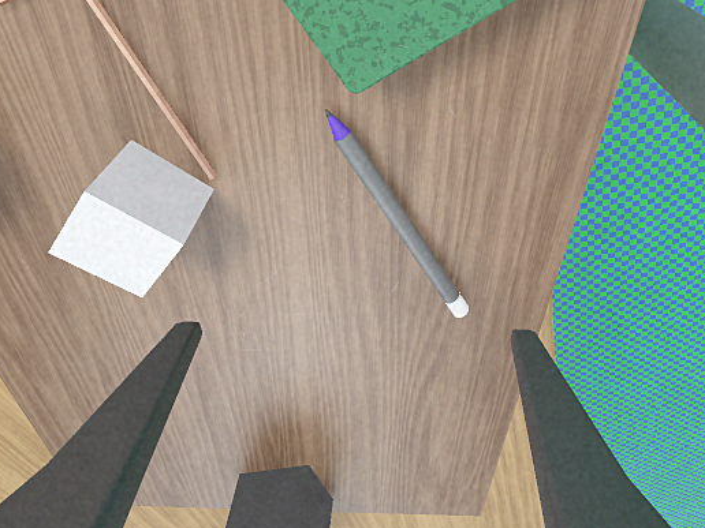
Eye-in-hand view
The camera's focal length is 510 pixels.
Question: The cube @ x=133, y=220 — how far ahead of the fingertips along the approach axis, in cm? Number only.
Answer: 6.4

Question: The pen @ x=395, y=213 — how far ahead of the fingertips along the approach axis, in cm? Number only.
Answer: 9.3

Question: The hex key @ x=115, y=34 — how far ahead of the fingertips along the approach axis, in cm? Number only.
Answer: 9.6

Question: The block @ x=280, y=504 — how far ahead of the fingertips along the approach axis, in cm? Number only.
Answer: 8.1

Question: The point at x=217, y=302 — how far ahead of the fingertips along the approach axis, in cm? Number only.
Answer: 10.1

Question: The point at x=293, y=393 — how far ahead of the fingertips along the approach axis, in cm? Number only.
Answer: 10.3

